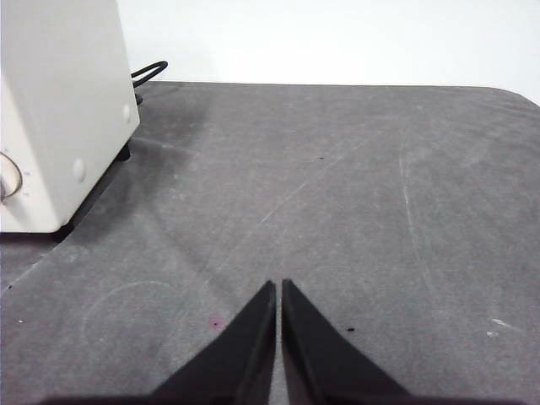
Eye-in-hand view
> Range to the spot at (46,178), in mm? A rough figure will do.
275 mm
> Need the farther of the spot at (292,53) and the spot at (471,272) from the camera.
The spot at (292,53)
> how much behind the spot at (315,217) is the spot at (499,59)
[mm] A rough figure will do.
294 mm
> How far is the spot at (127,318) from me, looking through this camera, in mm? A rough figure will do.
279 mm
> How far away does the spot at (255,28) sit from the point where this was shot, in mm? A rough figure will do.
668 mm
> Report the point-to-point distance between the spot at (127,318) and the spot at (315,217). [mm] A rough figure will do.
188 mm
